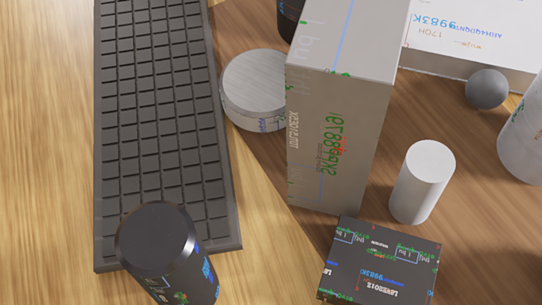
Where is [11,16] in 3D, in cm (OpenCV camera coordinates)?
(-30.6, -16.1, 62.4)

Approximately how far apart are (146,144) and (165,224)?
0.182 metres

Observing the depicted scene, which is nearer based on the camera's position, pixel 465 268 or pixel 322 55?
pixel 322 55

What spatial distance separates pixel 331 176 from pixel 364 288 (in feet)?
0.308

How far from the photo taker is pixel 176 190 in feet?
1.591

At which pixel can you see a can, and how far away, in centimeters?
(255, 90), 51.1 centimeters

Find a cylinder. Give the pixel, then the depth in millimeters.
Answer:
[421,181], 403 millimeters

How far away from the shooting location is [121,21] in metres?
0.590

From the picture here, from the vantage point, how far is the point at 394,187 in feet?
1.498

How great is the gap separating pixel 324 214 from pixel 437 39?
0.214 metres

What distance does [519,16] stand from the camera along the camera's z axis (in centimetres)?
54.5

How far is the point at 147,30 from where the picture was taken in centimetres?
58.2

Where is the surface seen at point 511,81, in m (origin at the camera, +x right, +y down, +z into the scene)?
(0.241, -0.071, 0.531)

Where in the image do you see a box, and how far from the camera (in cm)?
(378, 266), 43.1 cm

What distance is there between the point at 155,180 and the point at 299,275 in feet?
0.515

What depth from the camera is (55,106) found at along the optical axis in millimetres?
557

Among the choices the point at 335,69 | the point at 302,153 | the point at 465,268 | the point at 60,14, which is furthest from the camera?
the point at 60,14

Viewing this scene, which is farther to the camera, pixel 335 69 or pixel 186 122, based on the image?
pixel 186 122

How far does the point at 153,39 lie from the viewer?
22.66 inches

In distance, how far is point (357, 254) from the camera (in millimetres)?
436
